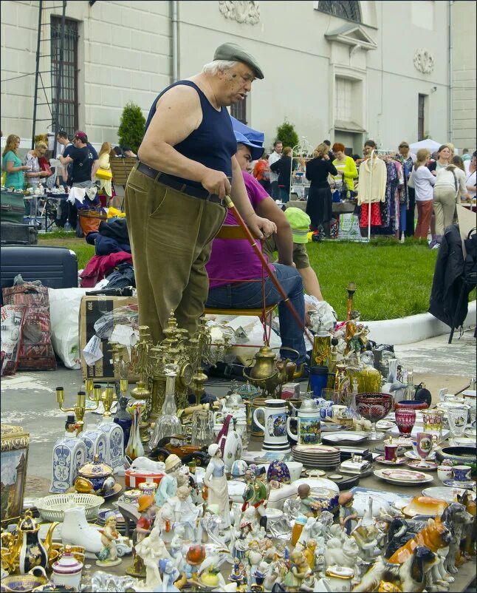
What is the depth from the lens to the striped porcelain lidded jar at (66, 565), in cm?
251.0
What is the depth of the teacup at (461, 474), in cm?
354.5
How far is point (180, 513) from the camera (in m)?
2.734
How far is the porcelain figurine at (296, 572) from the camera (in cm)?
251.2
